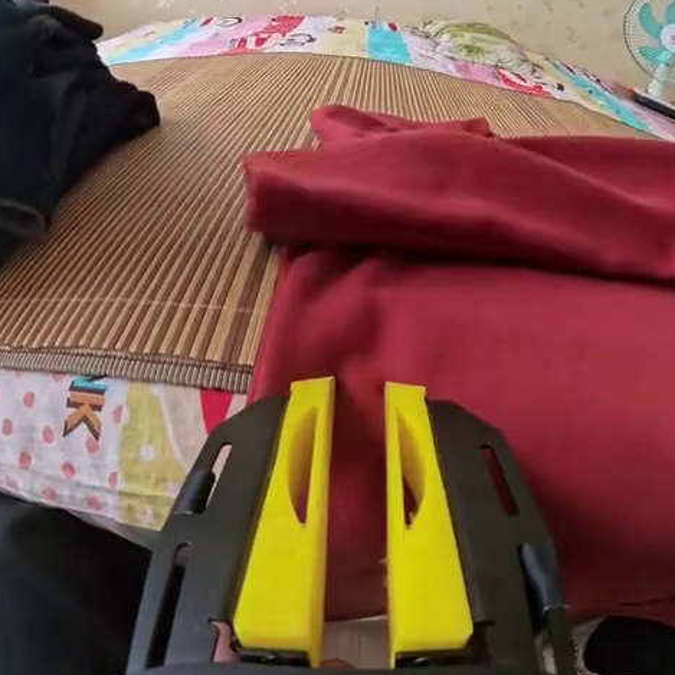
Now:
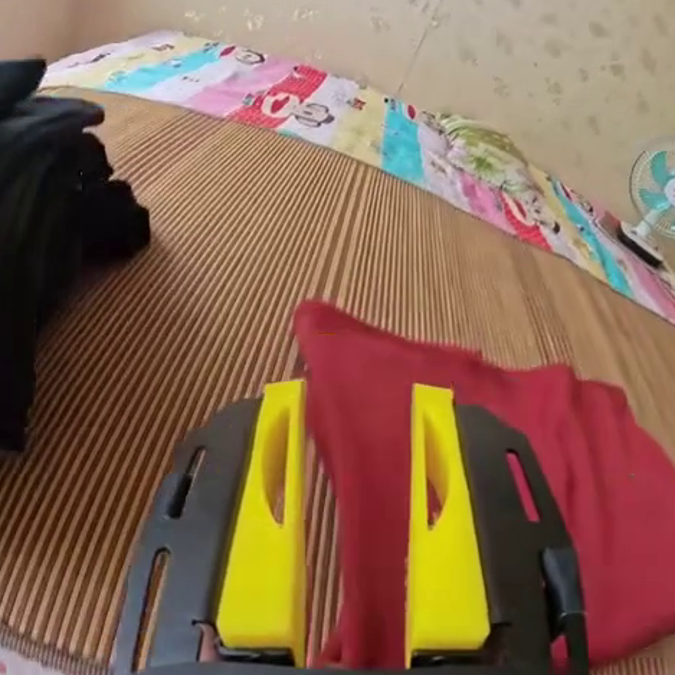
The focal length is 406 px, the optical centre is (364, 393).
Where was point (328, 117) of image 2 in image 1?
[311, 38]
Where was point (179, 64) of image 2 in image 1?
[163, 39]
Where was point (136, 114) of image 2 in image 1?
[134, 71]
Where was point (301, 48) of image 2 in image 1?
[274, 1]
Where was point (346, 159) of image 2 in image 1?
[331, 56]
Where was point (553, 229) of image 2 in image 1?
[556, 88]
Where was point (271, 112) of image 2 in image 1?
[256, 46]
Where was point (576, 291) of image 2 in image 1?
[590, 125]
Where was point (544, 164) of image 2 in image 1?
[539, 48]
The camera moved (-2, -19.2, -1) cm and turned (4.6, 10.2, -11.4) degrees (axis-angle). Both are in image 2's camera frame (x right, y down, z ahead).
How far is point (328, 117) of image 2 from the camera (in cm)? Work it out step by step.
Match in image 1: (311, 38)
Lens distortion: too large to triangulate
Depth ≈ 89.1 cm
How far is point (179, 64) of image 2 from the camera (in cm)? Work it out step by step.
Match in image 1: (163, 39)
Lens distortion: too large to triangulate
Depth ≈ 86.8 cm
